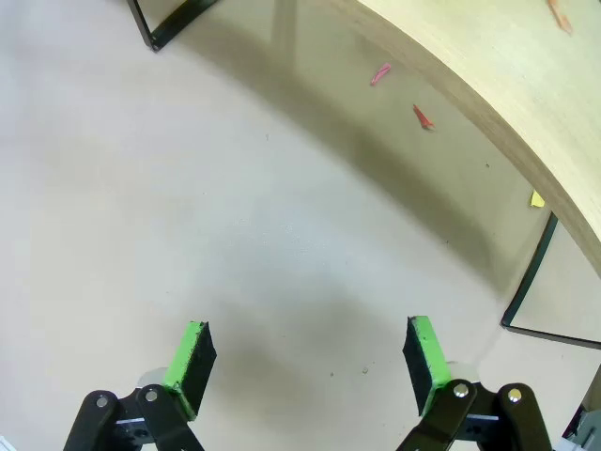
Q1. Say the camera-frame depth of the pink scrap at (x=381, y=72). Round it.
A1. Approximately 27 centimeters.

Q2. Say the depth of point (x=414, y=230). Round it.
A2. Approximately 26 centimeters.

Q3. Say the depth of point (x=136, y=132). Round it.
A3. Approximately 24 centimeters.

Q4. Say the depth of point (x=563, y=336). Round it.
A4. Approximately 26 centimeters.

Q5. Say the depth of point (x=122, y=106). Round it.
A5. Approximately 24 centimeters.

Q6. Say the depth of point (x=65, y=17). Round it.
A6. Approximately 24 centimeters.

